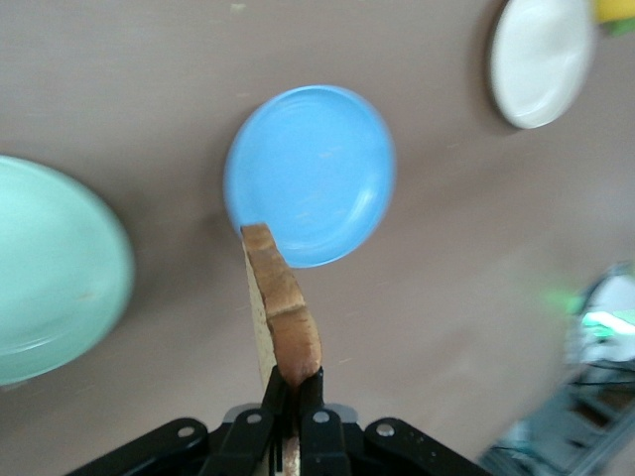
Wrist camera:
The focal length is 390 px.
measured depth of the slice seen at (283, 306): 6.1 inches
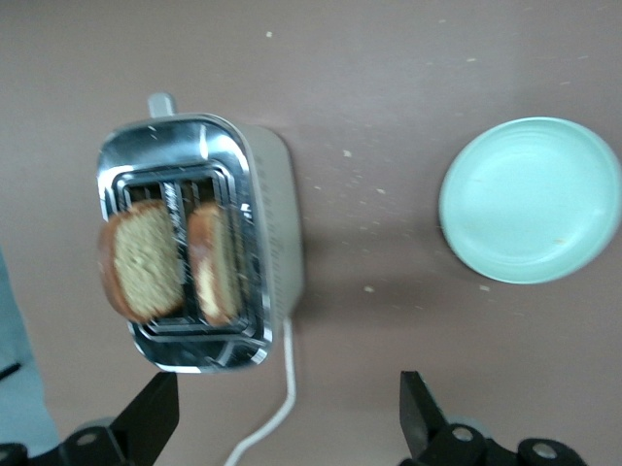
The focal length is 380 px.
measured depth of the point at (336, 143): 19.2 inches
